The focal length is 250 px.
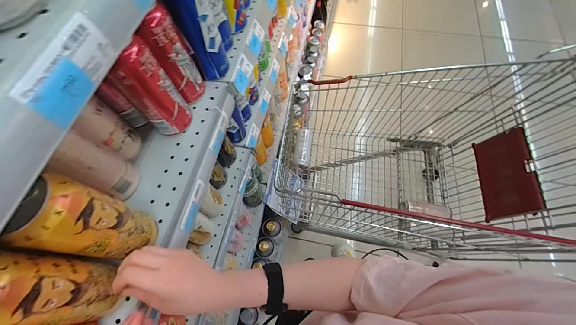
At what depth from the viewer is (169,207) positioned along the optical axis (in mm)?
372

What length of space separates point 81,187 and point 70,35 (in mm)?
135

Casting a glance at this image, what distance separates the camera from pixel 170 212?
37.0cm

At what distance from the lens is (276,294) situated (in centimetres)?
33.0

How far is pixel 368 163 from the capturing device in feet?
3.368

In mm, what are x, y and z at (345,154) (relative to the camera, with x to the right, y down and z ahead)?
(238, -31, 1040)

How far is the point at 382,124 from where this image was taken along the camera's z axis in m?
0.973

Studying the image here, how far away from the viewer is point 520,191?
2.303ft

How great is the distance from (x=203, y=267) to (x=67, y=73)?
9.54 inches

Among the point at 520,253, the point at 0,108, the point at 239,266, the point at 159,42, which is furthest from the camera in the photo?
the point at 239,266

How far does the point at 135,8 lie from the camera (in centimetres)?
22.8

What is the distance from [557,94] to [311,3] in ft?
3.579

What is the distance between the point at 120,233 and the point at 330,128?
0.852m

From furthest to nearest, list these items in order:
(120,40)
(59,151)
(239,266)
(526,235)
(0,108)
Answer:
(239,266), (526,235), (59,151), (120,40), (0,108)

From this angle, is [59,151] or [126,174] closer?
[59,151]

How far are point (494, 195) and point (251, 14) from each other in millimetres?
886

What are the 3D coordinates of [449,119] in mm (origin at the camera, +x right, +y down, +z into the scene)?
(570, -151, 891)

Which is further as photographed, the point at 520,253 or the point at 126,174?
the point at 520,253

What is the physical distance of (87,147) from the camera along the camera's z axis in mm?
297

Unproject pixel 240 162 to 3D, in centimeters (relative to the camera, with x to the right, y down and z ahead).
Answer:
(-12.8, -0.1, 67.2)

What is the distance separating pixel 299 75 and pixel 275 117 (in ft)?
1.550

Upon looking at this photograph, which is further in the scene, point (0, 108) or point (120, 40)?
point (120, 40)

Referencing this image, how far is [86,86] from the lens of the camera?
19.5cm
